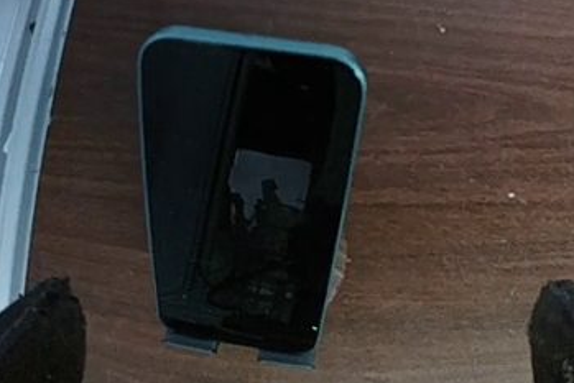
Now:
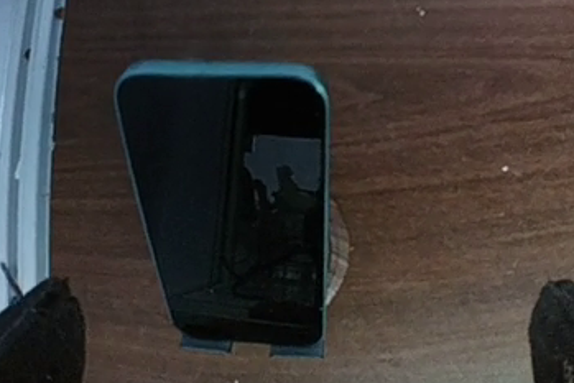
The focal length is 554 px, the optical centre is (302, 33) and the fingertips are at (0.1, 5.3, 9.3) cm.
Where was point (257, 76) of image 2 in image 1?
[292, 53]
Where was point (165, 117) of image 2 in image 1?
[187, 89]
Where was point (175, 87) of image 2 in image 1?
[203, 57]
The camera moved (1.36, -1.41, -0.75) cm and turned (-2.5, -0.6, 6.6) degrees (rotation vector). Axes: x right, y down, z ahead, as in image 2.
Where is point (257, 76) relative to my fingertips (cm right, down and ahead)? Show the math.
Same point in image 1: (292, 53)
Lens distortion: small
With the camera's turn undone = (292, 53) rotated by (2.5, 0.6, -6.6) degrees = (299, 30)
Parallax in y = 30 − 76 = -46 px
Pixels from centre = 30 − 33 = -3 px
Depth = (focal length × move down − pixels from centre × move ahead) / parallax = (554 × (-1.41) − (-3) × (-0.75)) / (-46) = (-781.14 − 2.25) / (-46) = -783.39 / (-46) = 17.0 cm
Right of the camera = (x − centre x) × depth / focal length = (257 − 302) × 17.0 / 554 = -1.4 cm
Down from the camera = (y − centre y) × depth / focal length = (76 − 33) × 17.0 / 554 = 1.3 cm
From the fingertips = (right, down, depth) − fingertips = (-1.4, 1.3, 17.0) − (0.1, 5.3, 9.3) = (-1.5, -4.0, 7.7) cm
Would the fingertips close on that exact spot? no
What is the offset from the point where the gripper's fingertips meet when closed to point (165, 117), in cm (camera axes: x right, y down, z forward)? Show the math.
Same point in image 1: (187, 89)
Lens distortion: small
With the camera's turn undone = (187, 89) rotated by (2.5, 0.6, -6.6) degrees = (199, 77)
Parallax in y = 77 − 117 = -40 px
Pixels from centre = 77 − 33 = 44 px
Depth = (focal length × move down − pixels from centre × move ahead) / parallax = (554 × (-1.41) − 44 × (-0.75)) / (-40) = (-781.14 − (-33)) / (-40) = -748.14 / (-40) = 18.7 cm
Right of the camera = (x − centre x) × depth / focal length = (165 − 302) × 18.7 / 554 = -4.6 cm
Down from the camera = (y − centre y) × depth / focal length = (117 − 33) × 18.7 / 554 = 2.8 cm
From the fingertips = (right, down, depth) − fingertips = (-4.6, 2.8, 18.7) − (0.1, 5.3, 9.3) = (-4.7, -2.5, 9.4) cm
Would the fingertips close on that exact spot? no
